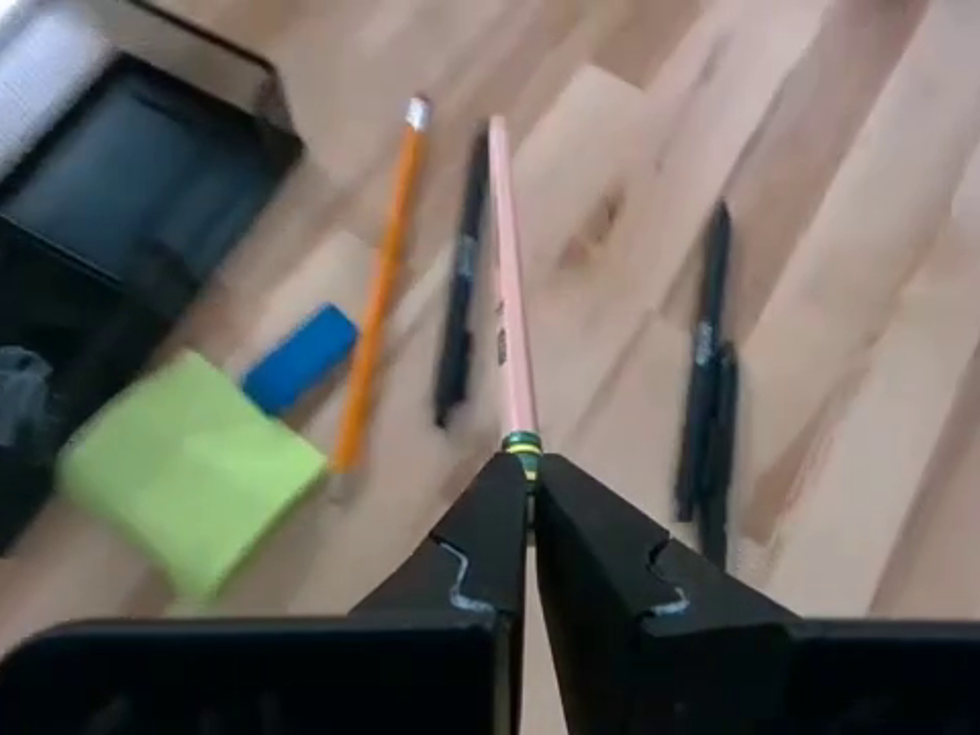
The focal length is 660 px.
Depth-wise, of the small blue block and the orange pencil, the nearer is the small blue block.
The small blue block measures 2.2 cm across.
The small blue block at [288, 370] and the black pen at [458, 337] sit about 6.9 cm from each other.
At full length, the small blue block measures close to 4.8 cm.
